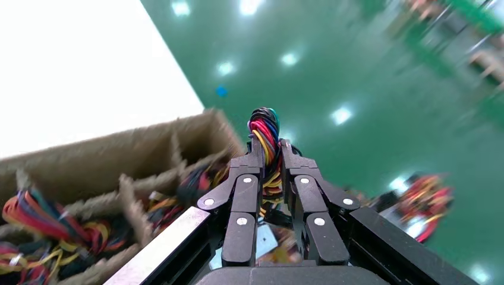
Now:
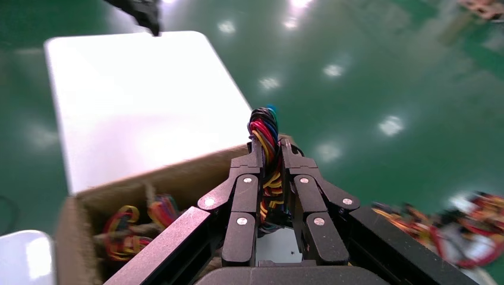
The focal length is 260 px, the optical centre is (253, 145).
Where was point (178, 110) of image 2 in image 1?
[102, 88]
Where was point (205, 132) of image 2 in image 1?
[134, 115]
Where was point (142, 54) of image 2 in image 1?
[59, 21]
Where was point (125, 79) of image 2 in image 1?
[32, 48]
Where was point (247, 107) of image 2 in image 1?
[190, 87]
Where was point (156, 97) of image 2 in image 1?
[73, 72]
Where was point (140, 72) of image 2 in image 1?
[54, 42]
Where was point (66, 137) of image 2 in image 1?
out of view
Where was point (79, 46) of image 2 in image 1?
out of view
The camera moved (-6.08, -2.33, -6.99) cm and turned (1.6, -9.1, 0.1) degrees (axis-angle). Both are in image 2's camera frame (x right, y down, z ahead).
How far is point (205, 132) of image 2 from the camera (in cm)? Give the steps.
Same point in image 1: (134, 115)
Lens distortion: small
Corrected for the turn = (134, 115) rotated by (-1.6, 9.1, -0.1) degrees = (181, 124)
Parallax in x = 181 - 205 = -24 px
Pixels from centre = 181 - 253 = -72 px
Depth = (focal length * move right - pixels from centre * move ahead) / parallax = (260 * (-6.08) - (-72) * (-6.99)) / (-24) = (-1580.8 - 503.28) / (-24) = -2084.08 / (-24) = 86.8 cm
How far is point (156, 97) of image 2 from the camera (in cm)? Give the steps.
Same point in image 1: (73, 72)
Lens distortion: small
Corrected for the turn = (73, 72) rotated by (-1.6, 9.1, -0.1) degrees = (129, 86)
Parallax in x = 129 - 156 = -27 px
Pixels from centre = 129 - 253 = -124 px
Depth = (focal length * move right - pixels from centre * move ahead) / parallax = (260 * (-6.08) - (-124) * (-6.99)) / (-27) = (-1580.8 - 866.76) / (-27) = -2447.56 / (-27) = 90.7 cm
